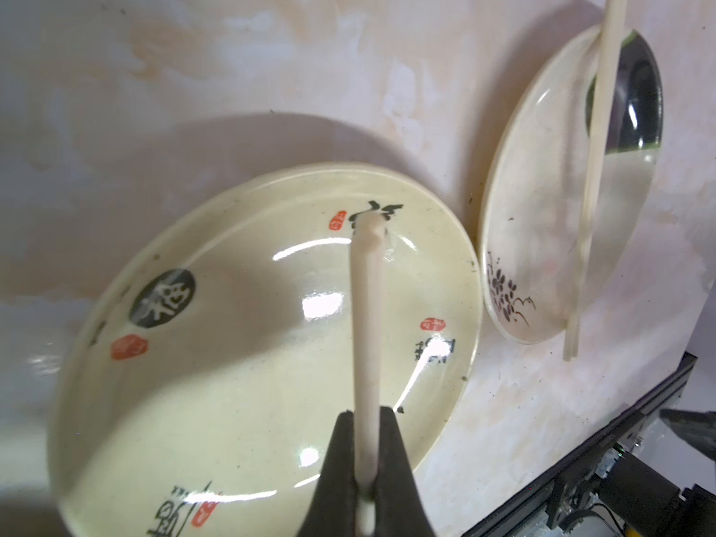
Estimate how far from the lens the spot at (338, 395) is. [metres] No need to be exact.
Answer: Somewhere near 0.14 m.
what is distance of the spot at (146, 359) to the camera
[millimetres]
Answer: 87 mm.
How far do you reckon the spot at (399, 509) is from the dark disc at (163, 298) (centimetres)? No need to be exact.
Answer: That's roughly 7 cm.
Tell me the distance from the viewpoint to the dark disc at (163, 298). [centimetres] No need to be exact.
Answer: 8 cm or so.
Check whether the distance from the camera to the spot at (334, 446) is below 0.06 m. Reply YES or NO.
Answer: NO
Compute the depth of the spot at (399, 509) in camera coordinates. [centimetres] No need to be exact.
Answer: It's about 6 cm away.
